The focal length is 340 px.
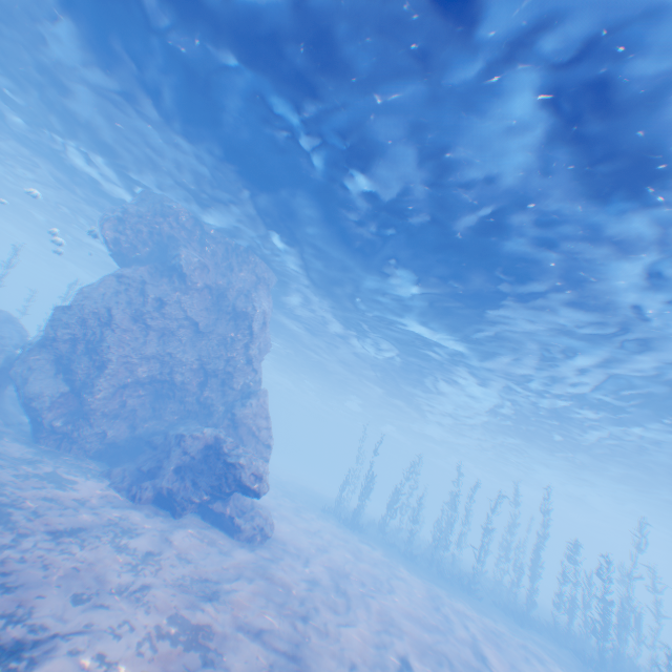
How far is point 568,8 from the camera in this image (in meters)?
5.99

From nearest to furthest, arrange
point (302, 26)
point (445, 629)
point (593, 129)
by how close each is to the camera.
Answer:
point (593, 129), point (302, 26), point (445, 629)

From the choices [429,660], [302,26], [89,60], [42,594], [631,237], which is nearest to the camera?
[42,594]

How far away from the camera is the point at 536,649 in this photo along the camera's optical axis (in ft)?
54.1

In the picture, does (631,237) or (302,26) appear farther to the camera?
(631,237)

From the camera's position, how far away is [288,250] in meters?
18.0

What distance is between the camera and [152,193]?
18344mm

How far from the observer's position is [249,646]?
23.3 ft

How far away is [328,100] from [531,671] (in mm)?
21721

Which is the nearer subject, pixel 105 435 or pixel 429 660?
pixel 429 660

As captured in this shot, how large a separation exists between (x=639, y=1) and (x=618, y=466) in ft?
106

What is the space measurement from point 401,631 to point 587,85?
1600 cm

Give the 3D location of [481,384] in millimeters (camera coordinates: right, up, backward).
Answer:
(10239, -3438, -23656)

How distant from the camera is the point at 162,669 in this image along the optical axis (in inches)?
219

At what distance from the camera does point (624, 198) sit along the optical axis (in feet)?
27.9

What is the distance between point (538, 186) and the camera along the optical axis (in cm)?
913

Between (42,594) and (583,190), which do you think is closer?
(42,594)

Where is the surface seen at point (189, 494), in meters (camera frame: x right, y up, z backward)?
(-5.34, -5.77, -12.26)

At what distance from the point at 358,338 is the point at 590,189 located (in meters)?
18.1

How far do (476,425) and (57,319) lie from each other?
34234 mm

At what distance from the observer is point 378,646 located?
9633 mm

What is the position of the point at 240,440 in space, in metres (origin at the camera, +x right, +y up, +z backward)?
(-4.81, -5.29, -17.02)

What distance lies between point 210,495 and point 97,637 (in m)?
6.96
